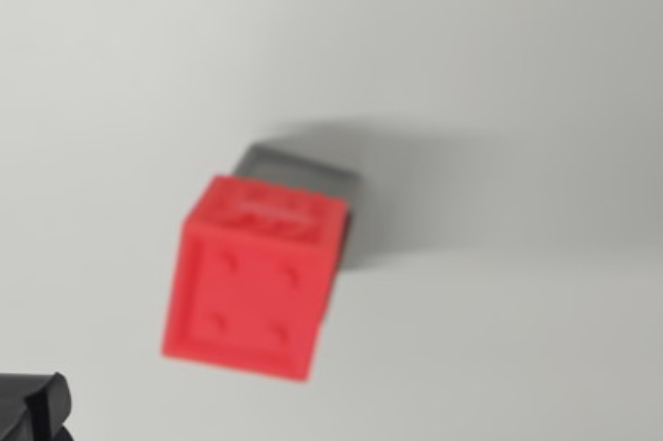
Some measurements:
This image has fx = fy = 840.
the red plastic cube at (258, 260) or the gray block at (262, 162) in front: The red plastic cube.
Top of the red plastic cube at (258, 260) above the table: 105 millimetres.
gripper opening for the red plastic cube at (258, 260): 53 millimetres.
